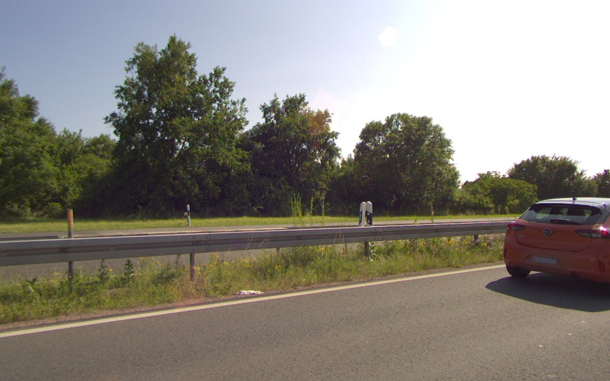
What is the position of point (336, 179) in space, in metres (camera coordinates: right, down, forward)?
(2.72, -0.93, 35.87)

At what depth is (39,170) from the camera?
26754 millimetres

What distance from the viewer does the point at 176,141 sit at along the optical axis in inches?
1166

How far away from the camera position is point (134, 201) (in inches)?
1067

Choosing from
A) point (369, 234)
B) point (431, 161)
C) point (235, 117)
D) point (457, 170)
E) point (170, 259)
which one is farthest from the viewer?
point (431, 161)

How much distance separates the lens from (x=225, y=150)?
30.6 m

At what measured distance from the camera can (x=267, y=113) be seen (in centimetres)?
3582

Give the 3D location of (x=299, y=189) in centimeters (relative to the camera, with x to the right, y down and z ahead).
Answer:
(-50, -5, 3273)

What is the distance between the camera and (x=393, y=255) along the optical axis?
29.5ft

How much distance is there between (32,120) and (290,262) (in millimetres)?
30406

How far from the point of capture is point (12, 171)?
23.5 m

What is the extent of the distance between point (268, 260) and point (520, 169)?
6564cm

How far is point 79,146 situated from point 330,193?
2816 cm

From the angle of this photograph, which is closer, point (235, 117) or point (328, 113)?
point (235, 117)

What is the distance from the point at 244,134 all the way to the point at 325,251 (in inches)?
1011

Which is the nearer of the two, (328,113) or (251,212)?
(251,212)

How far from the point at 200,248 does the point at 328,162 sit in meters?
27.9

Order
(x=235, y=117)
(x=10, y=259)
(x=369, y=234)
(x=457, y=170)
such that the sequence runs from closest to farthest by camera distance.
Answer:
(x=10, y=259) < (x=369, y=234) < (x=235, y=117) < (x=457, y=170)

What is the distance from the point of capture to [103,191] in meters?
26.4

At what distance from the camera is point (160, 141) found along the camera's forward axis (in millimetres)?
26081

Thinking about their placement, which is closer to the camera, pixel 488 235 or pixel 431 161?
pixel 488 235

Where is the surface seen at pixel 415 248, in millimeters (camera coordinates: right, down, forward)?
(2667, 1361, 9975)

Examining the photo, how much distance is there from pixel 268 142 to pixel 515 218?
100ft
